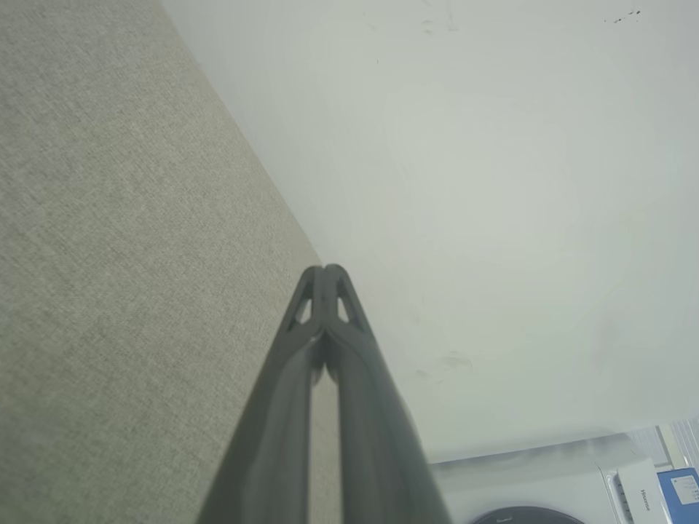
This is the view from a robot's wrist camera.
Query: Compare the depth of the spot at pixel [532, 153] and the spot at pixel [36, 94]; which is closer to the camera?
Result: spot at pixel [36, 94]
Query: Which object, the spot at pixel [262, 94] or the spot at pixel [30, 302], has more distance to the camera?
Result: spot at pixel [262, 94]
Query: The spot at pixel [416, 399] is it farther from camera than the spot at pixel [549, 152]? True or false?
Result: true
